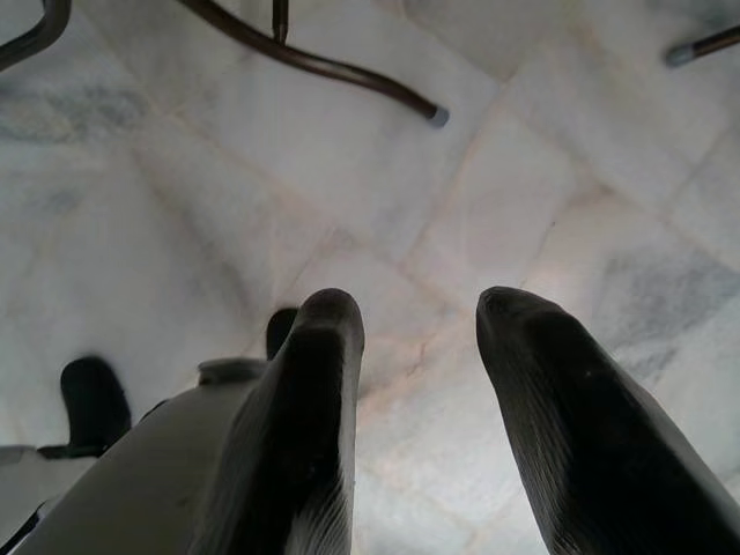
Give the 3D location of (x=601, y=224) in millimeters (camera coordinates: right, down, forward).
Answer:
(324, -66, 647)

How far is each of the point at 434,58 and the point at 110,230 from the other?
1.679ft

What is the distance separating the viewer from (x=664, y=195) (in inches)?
25.60

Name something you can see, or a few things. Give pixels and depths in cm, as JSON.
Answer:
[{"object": "floor", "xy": [174, 174], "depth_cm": 64.2}]

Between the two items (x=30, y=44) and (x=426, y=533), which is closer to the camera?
(x=30, y=44)

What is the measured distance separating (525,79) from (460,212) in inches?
8.36

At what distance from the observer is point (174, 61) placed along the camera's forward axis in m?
0.649

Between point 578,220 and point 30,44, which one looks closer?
point 30,44

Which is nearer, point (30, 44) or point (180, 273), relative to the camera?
point (30, 44)

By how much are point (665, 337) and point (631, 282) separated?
8.8cm

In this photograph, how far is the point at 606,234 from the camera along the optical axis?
647mm

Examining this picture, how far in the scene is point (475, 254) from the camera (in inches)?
25.31

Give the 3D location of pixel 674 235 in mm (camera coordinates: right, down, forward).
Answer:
(428, -52, 648)

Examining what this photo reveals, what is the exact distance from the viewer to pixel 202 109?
64.7 cm

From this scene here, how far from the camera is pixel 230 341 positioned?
2.077 ft

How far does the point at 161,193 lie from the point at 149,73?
172 millimetres

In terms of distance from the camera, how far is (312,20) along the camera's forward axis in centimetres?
65.4

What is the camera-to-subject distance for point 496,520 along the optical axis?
62.7 cm
